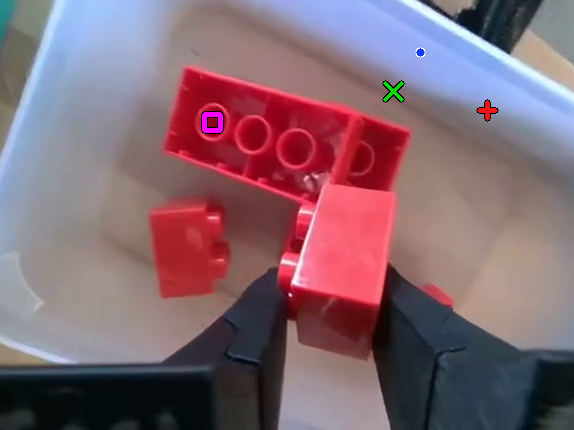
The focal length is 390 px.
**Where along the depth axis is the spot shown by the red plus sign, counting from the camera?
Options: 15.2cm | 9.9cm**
15.2cm

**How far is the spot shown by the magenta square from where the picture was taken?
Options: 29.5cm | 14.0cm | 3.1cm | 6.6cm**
14.0cm

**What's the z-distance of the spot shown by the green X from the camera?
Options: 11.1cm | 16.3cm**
16.3cm

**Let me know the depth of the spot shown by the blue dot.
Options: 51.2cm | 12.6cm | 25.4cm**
12.6cm

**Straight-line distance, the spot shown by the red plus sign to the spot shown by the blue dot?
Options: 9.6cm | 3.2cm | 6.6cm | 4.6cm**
4.6cm

